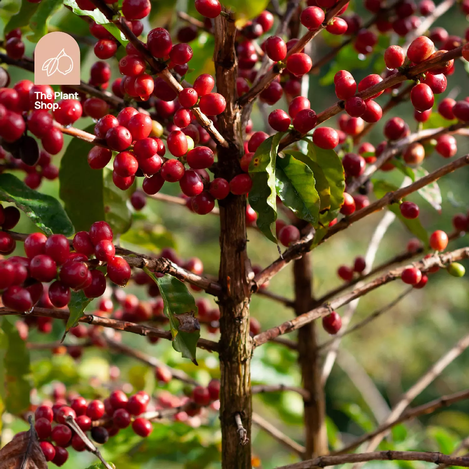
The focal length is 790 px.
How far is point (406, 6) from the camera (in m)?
0.71
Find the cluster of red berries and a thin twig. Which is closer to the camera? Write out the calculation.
Cluster of red berries: pixel (110, 417), depth ≈ 56.1 cm
Thin twig: pixel (369, 318), depth ≈ 62.3 cm
Compare the depths: 56.1 < 62.3
Closer: cluster of red berries
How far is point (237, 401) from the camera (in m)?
0.50
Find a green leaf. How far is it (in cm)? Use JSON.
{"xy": [265, 185], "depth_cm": 46.8}
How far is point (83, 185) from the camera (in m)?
0.56
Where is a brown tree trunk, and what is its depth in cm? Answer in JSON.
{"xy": [310, 363], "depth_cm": 67.7}
